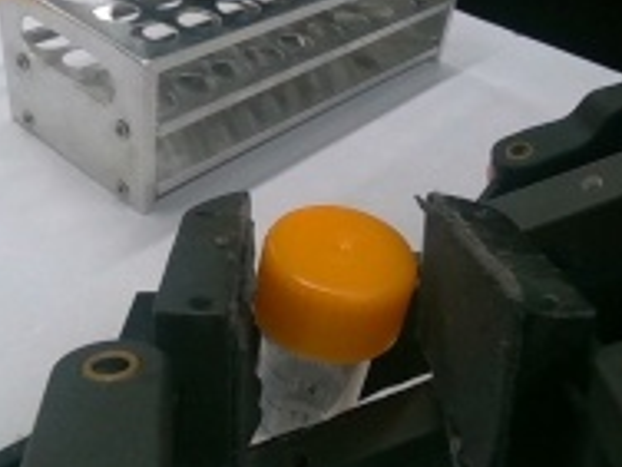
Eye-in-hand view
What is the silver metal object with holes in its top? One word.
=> Rack
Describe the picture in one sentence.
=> A dark gripper's jaws are on either side of a clear tube with an orange cap, with a silver metal rack on a white surface behind it.
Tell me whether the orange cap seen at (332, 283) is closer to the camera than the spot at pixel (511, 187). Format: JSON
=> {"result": true}
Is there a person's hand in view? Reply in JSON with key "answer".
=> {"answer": "no"}
